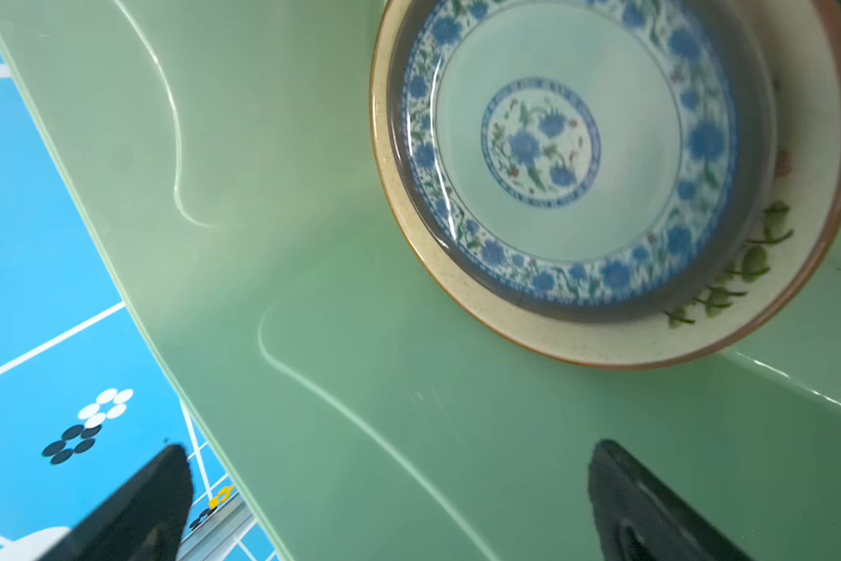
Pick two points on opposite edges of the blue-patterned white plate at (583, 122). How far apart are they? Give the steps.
True span ~ 14.4 cm
Edge pixels: (393, 122), (773, 122)
Span in pixels = 773 - 393 = 380 px
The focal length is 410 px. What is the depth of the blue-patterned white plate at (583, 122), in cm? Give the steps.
Distance from the camera = focal length * true span / span in pixels = 410 * 14.4 / 380 = 15.5 cm
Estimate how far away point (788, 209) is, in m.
0.119
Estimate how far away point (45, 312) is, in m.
0.252
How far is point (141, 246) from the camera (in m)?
0.218
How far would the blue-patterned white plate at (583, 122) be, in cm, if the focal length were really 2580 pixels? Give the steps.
Distance from the camera = focal length * true span / span in pixels = 2580 * 14.4 / 380 = 97.8 cm
